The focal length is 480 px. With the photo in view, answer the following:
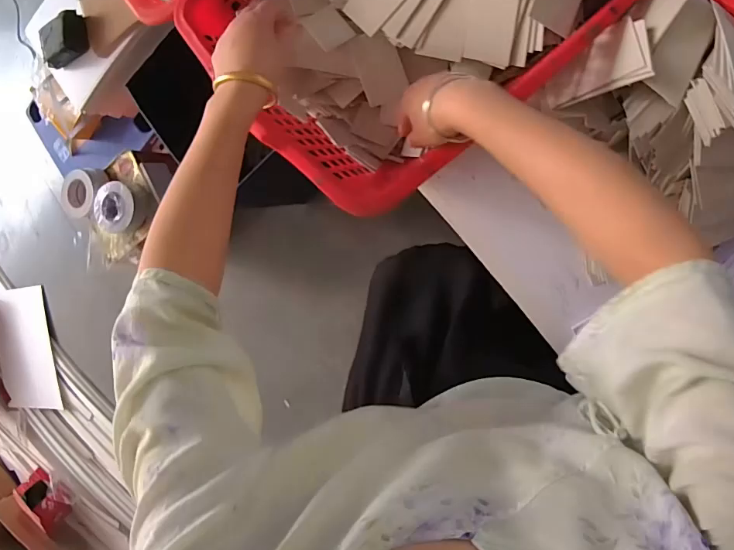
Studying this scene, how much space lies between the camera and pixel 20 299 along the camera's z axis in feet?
5.461

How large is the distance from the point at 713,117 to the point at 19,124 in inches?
87.60

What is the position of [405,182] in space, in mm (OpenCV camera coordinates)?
(38, -91, 462)

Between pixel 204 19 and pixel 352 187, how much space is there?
10.53 inches

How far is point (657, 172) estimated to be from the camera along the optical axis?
0.494 m

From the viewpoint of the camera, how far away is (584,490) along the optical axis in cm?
24.7

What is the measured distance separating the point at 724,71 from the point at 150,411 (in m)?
0.557

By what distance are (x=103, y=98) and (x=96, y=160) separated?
29.9 centimetres

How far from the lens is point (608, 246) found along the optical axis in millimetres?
290

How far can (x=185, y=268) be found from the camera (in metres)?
0.360

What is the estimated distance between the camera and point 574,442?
29.3 centimetres

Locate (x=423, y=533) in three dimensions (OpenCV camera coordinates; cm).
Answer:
(3.3, 15.0, 24.6)

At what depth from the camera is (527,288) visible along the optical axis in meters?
0.598

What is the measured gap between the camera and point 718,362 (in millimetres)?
200

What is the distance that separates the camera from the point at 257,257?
60.59 inches

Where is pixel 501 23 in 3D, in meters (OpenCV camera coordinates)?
(0.141, -0.264, 0.435)
